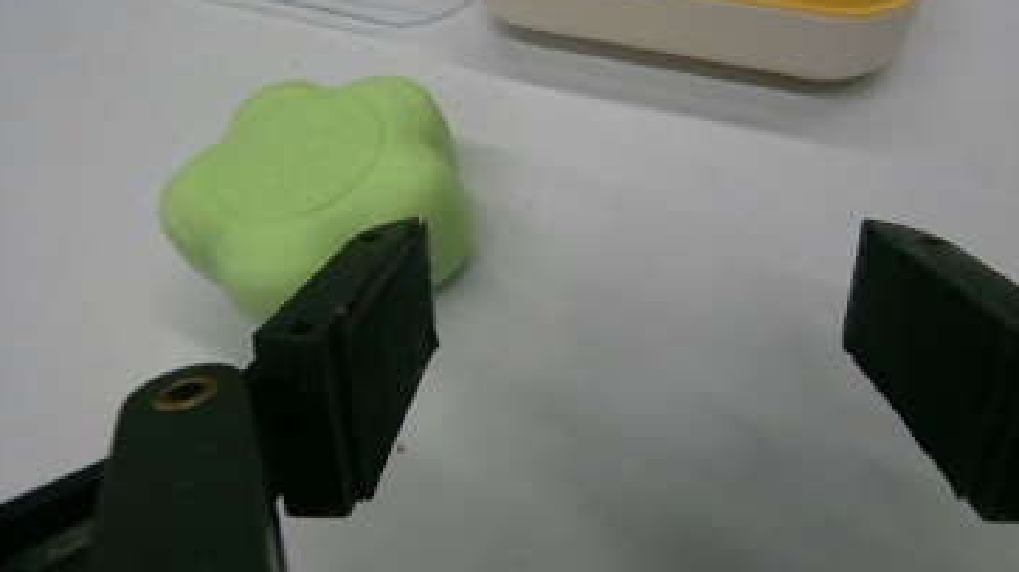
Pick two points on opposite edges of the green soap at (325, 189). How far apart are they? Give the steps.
True size ≈ 6.2 cm
Edges: (165, 223), (454, 163)
Size in pixels = sqrt((454 - 165)^2 + (223 - 163)^2) = 295 px
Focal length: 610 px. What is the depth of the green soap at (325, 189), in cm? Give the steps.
Distance = focal length * true size / size in pixels = 610 * 6.2 / 295 = 12.8 cm
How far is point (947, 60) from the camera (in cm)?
17.7
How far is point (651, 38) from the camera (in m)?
0.174
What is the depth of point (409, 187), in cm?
12.4
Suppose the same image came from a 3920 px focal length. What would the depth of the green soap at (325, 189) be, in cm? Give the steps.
Distance = focal length * true size / size in pixels = 3920 * 6.2 / 295 = 82.4 cm
